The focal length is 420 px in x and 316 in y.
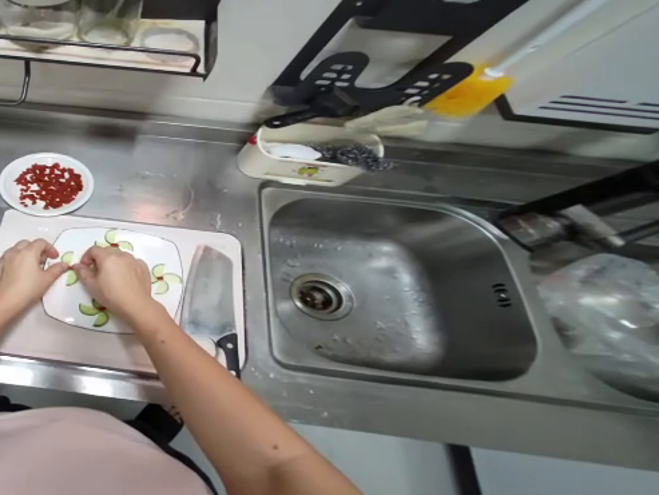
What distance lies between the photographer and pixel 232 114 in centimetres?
69.9

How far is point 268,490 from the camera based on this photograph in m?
0.355

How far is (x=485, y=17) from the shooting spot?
1.960ft

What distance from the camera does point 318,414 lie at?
63.2cm

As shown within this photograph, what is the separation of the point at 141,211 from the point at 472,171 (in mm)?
639

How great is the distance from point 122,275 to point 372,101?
1.360 feet

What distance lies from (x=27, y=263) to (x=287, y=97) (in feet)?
1.447

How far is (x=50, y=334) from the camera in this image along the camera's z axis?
47.5 centimetres

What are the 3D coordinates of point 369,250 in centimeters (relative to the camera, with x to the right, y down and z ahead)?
(6.9, 0.8, 103.4)

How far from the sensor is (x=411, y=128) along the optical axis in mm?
714

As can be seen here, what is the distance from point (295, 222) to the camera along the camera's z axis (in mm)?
936

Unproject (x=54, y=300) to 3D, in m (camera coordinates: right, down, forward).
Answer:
(-0.300, 0.101, 0.477)

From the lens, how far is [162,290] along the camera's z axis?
56.5cm

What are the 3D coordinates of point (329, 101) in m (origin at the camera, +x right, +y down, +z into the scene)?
(0.009, -0.235, 0.602)

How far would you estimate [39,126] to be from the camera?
0.584 m
